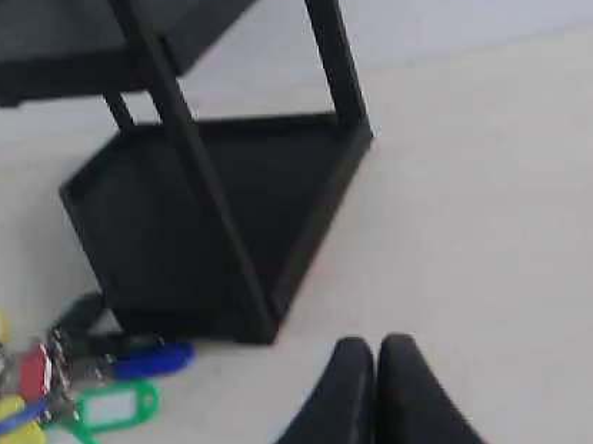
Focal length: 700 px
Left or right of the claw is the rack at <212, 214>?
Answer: Left.
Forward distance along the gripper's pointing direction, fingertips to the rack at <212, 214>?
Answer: Roughly 9.5 in ahead of the tips.
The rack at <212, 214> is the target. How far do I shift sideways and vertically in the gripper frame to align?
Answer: It's 3.3 in to the left and 2.5 in down.
